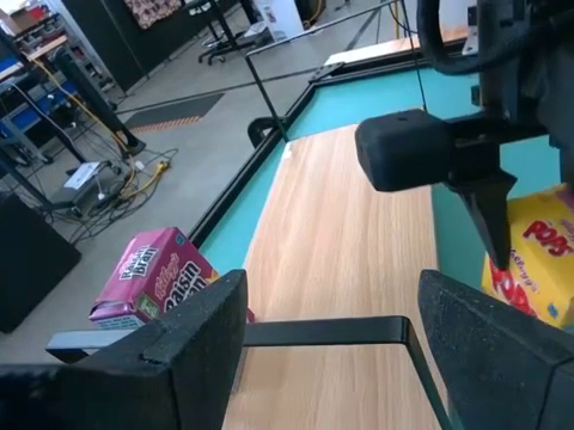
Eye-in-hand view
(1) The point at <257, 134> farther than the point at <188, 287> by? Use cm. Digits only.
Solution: 44.0
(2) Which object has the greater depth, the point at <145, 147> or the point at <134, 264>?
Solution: point at <145, 147>
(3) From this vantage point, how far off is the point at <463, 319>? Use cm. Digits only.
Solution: 8.0
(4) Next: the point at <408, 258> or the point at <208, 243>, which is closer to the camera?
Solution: point at <408, 258>
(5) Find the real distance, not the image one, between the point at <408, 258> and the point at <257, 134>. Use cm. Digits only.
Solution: 46.2
